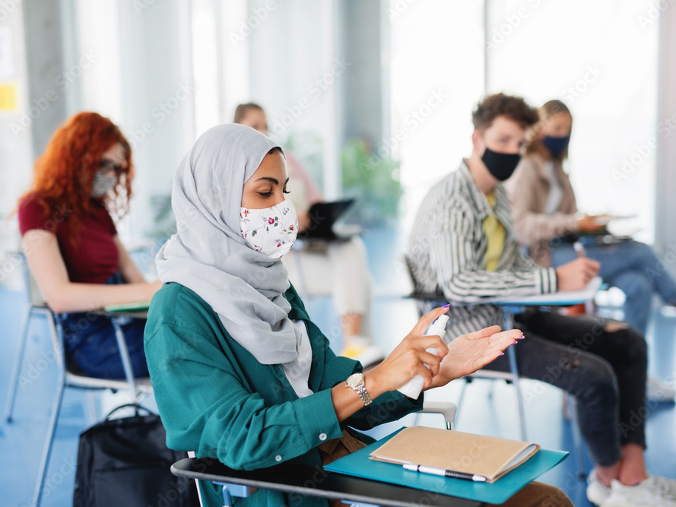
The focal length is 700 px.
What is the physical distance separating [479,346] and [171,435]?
63cm

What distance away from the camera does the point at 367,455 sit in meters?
1.23

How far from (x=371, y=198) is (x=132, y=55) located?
2.23 metres

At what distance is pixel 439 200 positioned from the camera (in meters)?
2.47

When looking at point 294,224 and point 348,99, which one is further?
point 348,99

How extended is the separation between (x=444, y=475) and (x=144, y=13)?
5.31 meters

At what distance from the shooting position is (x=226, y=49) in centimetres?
567

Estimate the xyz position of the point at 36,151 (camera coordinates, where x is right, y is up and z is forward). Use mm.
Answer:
(-2399, 812, 5615)

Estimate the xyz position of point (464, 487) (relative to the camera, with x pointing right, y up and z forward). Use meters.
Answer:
(0.20, -0.36, 1.08)

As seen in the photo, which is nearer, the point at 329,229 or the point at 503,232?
the point at 503,232

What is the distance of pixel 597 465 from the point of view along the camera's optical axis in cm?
229

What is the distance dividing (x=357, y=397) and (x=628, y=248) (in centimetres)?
270

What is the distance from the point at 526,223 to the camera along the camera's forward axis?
11.2 ft

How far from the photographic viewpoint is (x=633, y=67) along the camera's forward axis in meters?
4.85

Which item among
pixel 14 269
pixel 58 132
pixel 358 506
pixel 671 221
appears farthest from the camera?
pixel 14 269

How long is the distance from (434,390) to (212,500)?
7.63ft

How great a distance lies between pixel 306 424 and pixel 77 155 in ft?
5.65

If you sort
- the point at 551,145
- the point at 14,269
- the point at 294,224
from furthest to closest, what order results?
the point at 14,269, the point at 551,145, the point at 294,224

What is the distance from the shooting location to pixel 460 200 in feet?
8.02

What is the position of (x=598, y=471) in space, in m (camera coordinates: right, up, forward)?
(0.87, -0.73, 2.31)

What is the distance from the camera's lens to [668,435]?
9.63ft

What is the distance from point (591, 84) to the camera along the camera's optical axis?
4960mm
